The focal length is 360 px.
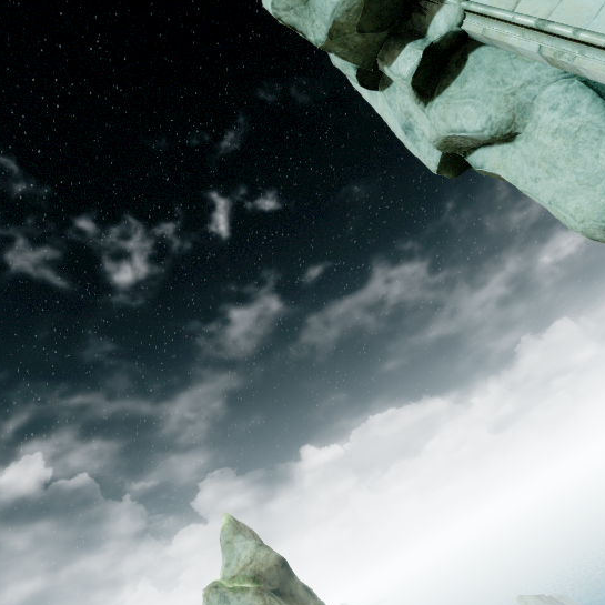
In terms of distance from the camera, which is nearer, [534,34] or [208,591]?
[534,34]

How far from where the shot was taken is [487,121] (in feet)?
17.9

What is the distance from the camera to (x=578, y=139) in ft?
15.2

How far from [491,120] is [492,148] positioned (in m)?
0.75

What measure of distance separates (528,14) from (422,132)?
2715 mm

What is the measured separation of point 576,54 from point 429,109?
9.00 ft

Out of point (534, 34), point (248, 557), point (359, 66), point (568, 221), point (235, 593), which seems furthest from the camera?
point (248, 557)

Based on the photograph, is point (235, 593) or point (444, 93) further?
point (235, 593)

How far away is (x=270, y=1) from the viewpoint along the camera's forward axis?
641 centimetres

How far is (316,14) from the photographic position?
6.08 meters

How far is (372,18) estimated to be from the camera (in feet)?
19.2

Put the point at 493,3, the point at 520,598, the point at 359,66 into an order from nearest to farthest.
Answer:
the point at 493,3 → the point at 359,66 → the point at 520,598

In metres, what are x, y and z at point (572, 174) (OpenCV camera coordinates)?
(3.72, -1.76, 4.82)

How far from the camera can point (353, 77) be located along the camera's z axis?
26.1 ft

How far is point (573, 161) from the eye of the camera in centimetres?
476

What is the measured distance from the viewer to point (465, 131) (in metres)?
5.85

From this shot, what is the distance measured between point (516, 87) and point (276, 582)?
150 feet

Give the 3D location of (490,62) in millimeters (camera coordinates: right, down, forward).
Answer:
(2848, -3627, 5296)

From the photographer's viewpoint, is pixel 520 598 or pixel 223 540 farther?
pixel 520 598

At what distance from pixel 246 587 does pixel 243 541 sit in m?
5.08

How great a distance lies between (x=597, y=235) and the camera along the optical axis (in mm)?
4898

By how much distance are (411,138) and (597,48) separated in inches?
176

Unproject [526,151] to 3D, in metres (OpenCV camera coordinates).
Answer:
(3.43, -2.31, 5.35)
